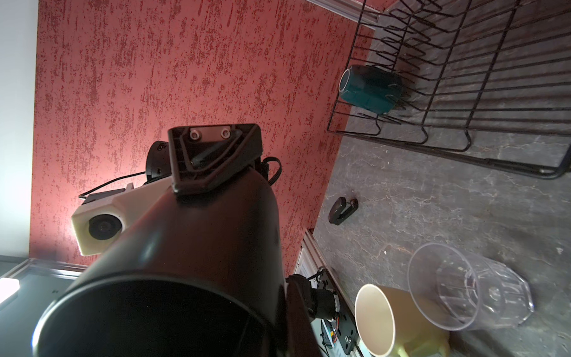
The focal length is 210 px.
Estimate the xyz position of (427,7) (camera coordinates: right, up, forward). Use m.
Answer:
(0.310, 0.350, 0.477)

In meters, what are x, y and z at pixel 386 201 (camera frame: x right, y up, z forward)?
(0.221, -0.047, 0.485)

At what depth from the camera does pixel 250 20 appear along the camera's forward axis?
650 mm

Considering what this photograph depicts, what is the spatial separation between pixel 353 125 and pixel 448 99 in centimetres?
30.6

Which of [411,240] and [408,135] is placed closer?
[411,240]

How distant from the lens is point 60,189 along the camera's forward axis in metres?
0.659

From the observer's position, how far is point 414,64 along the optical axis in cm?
47.7

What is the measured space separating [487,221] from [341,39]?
0.647 meters

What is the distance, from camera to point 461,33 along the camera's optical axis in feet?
1.267

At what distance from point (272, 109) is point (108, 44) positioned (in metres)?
0.511

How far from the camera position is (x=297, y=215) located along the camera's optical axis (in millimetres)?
847

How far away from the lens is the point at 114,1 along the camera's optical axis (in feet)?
1.865

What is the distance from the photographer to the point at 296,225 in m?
0.857

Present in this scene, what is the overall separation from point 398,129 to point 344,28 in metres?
0.432

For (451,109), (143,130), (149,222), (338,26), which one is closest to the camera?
(149,222)

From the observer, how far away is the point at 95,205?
0.151m

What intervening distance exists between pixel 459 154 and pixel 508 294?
0.188 m

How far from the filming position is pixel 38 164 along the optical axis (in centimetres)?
63.0

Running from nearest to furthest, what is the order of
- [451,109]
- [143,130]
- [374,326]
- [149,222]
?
[149,222] → [374,326] → [451,109] → [143,130]

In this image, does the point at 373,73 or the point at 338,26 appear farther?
the point at 338,26

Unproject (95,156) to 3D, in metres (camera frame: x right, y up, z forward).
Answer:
(-0.613, 0.067, 0.656)

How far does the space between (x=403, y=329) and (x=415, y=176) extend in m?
0.252

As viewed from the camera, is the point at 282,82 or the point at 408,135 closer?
the point at 408,135
